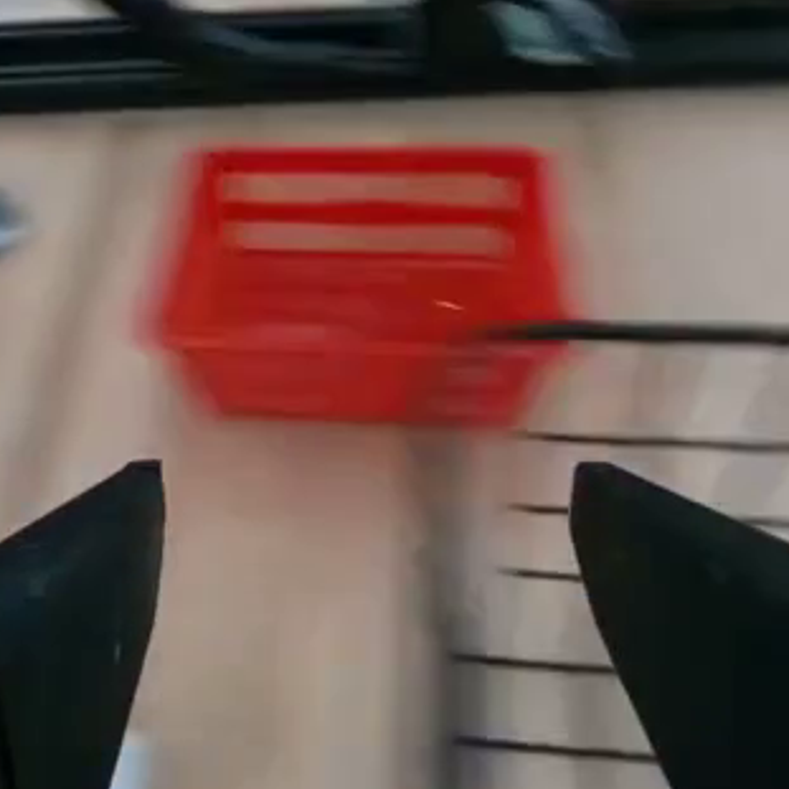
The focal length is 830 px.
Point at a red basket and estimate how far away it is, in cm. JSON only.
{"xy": [361, 249], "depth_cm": 36.8}
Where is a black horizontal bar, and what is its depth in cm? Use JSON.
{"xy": [744, 447], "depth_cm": 30.4}
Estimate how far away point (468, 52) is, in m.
0.44
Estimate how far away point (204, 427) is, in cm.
32.6
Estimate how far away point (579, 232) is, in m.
0.38
